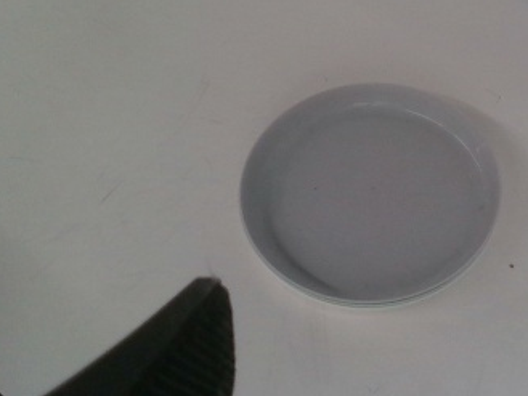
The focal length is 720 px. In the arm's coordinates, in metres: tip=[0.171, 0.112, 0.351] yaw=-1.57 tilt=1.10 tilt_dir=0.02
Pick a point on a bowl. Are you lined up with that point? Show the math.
Bowl: at (369, 189)
Spot straight below the gripper: below the image
Error right in the image ≈ -0.026 m
Error up in the image ≈ 0.277 m
Image right, in the arm's axes = (cos(yaw), sin(yaw)) = (cos(-1.57), sin(-1.57)) = (0.001, -1.000)
Image up, in the arm's axes = (-sin(yaw), cos(yaw)) = (1.000, 0.001)
Move = error right × image right + error up × image up = -0.026 × (0.001, -1.000) + 0.277 × (1.000, 0.001) = (0.277, 0.026) m
Target = tip + move = (0.171, 0.112) + (0.277, 0.026) = (0.448, 0.138) m
Distance to move = √(0.277² + 0.026²) = 0.278 m
Lined up (within 0.02 m)? 0.278 ≥ 0.02, so no
